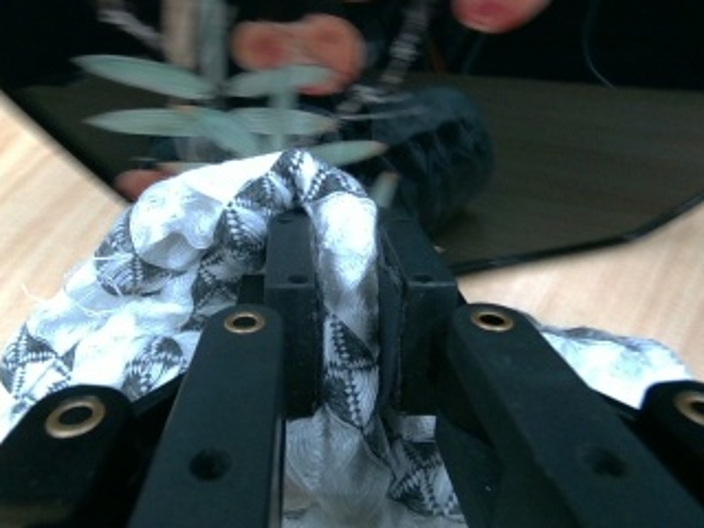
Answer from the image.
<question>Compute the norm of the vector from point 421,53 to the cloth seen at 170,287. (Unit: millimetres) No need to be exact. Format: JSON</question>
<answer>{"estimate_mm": 66}</answer>
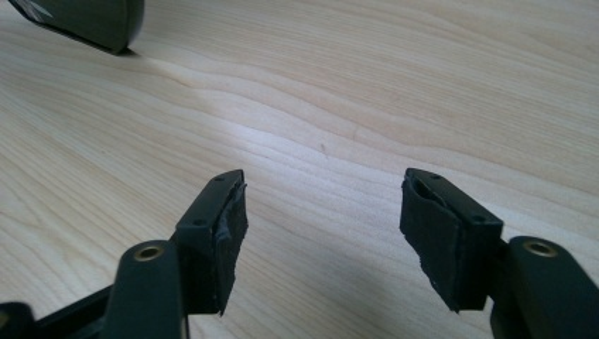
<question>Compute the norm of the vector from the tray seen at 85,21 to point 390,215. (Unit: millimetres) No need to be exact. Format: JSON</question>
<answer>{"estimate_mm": 228}</answer>
